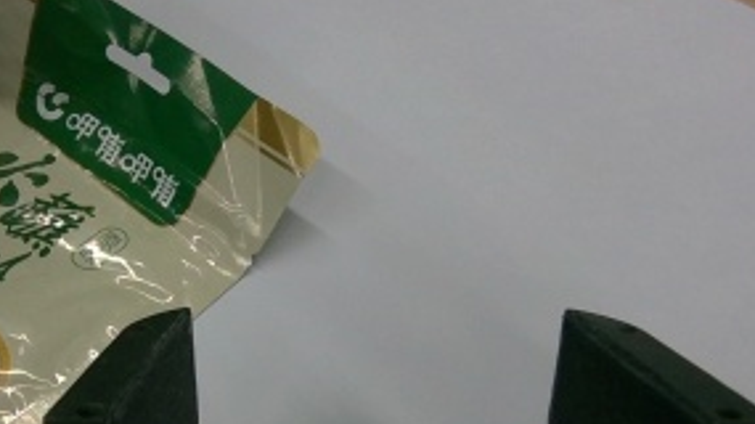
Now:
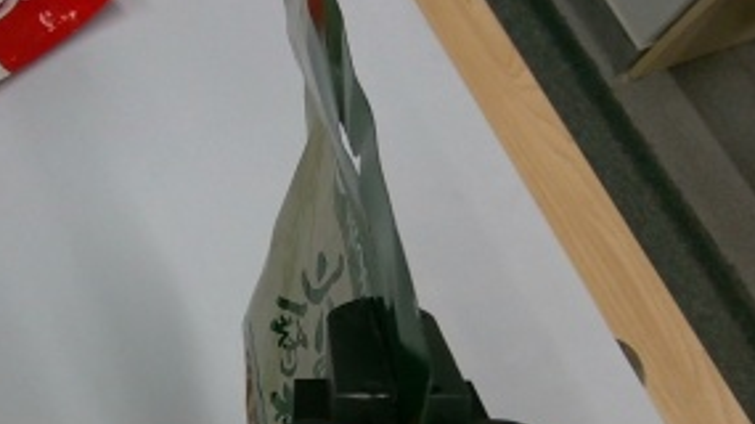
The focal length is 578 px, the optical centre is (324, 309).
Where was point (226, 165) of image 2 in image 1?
[307, 36]
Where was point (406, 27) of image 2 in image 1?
out of view
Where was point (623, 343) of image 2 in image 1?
out of view
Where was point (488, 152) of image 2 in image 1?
out of view
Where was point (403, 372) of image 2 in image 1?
on the gripper
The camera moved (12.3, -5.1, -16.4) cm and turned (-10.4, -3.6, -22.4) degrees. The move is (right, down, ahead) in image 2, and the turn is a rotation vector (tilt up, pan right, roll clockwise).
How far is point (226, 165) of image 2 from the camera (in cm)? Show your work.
Match in image 1: (307, 36)
Lens distortion: small
Corrected for the turn = (307, 36) rotated by (10.4, 3.6, 22.4) degrees = (482, -82)
Disparity in x = 482 - 226 = 256 px
Pixels from centre = 482 - 324 = 158 px
Depth = (focal length · move right - pixels from centre · move ahead) / disparity = (578 · 12.3 - 158 · (-16.4)) / 256 = (7109.4 - (-2591.2)) / 256 = 9700.6 / 256 = 37.9 cm
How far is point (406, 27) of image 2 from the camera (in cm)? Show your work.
Match in image 1: out of view, so can't triangulate
Depth by eye ≈ 45.3 cm
